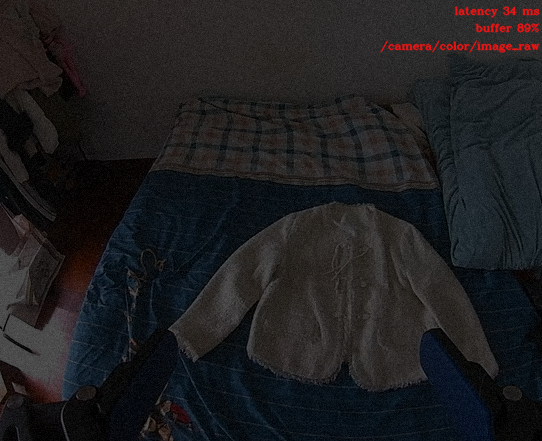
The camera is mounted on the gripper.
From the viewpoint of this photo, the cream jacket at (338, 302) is 744 mm away.
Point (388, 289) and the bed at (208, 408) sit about 561 mm from each other.
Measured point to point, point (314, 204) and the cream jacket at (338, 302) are 345 mm apart.
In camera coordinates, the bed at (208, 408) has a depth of 574 mm.
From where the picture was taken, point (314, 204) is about 957 mm away.
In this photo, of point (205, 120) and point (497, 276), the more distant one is point (205, 120).
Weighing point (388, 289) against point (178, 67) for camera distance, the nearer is point (388, 289).
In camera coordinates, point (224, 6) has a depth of 981 mm.
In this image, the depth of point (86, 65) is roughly 1228 mm.
